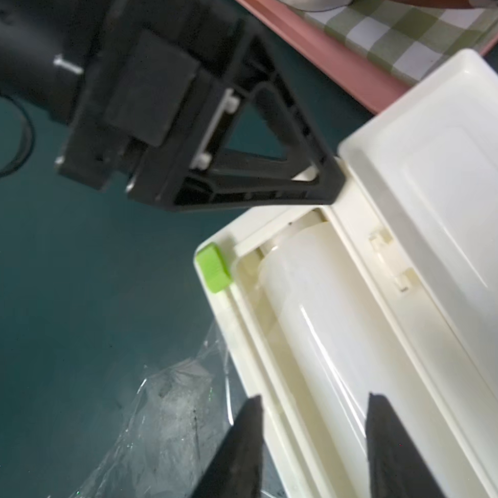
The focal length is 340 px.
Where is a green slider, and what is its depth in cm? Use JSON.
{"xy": [211, 269], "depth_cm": 17.5}
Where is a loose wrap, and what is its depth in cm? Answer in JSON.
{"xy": [168, 428], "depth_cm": 24.4}
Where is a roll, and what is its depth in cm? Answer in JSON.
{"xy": [317, 306], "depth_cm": 17.4}
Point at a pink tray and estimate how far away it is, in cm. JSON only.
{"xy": [344, 72], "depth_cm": 28.2}
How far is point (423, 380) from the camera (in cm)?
14.9
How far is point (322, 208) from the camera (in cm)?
17.7
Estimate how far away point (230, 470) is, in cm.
6.9
